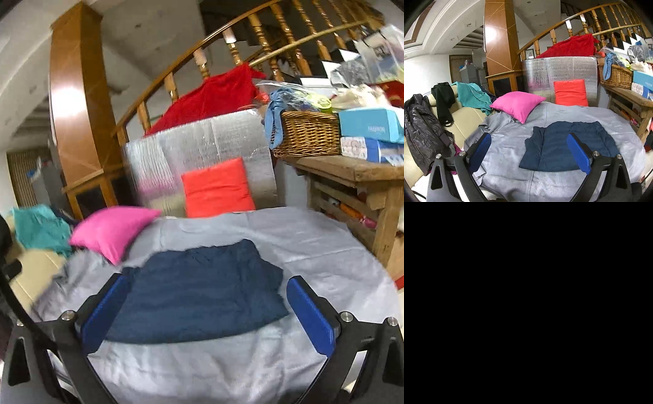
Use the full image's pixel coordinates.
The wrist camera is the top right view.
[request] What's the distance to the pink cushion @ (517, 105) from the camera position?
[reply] 76.3 cm
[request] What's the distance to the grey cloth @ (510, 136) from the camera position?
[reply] 62.1 cm
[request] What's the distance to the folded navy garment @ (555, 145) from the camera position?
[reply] 40.7 cm
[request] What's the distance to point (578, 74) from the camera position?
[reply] 104.8 cm
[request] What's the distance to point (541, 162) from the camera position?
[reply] 34.3 cm
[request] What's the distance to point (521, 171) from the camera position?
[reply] 35.9 cm
